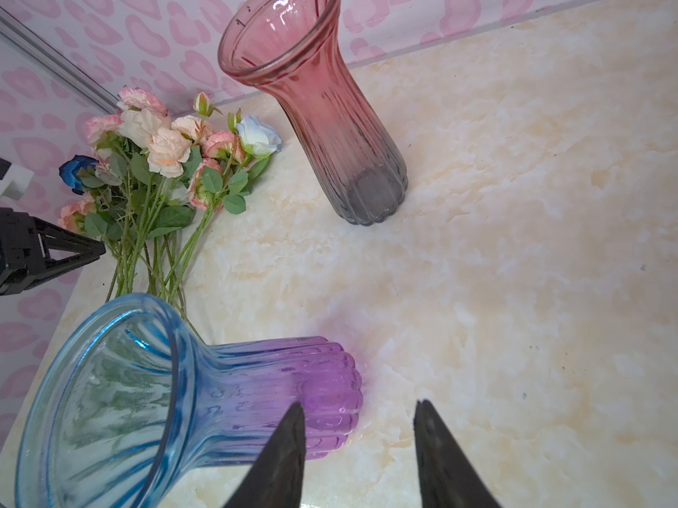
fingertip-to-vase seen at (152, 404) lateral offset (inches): left 4.7
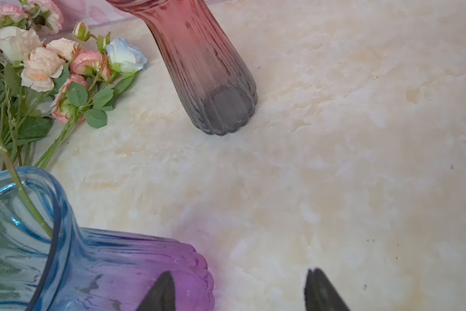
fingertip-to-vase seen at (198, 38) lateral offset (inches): left 1.5
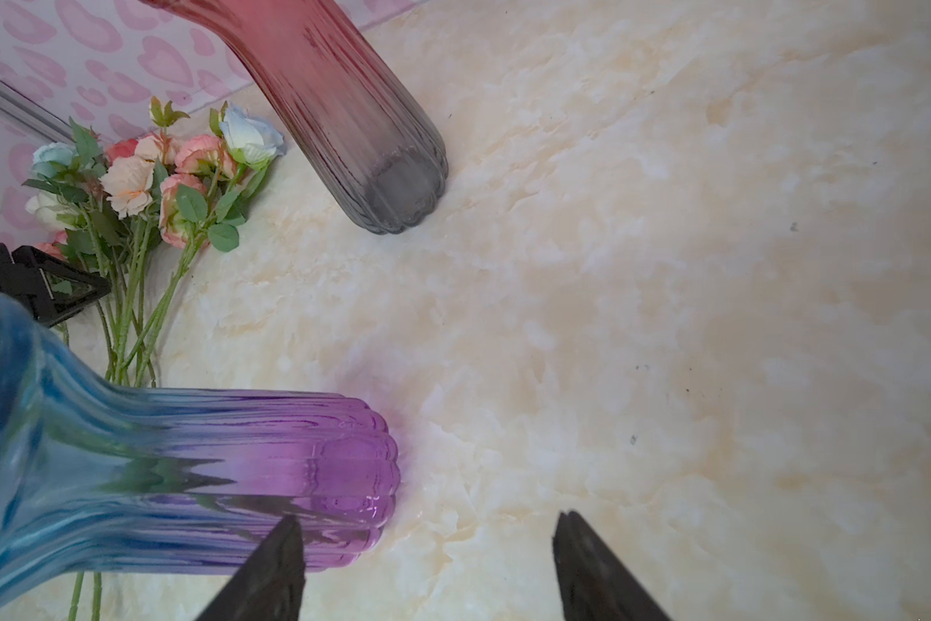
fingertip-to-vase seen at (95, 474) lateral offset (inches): left 4.1
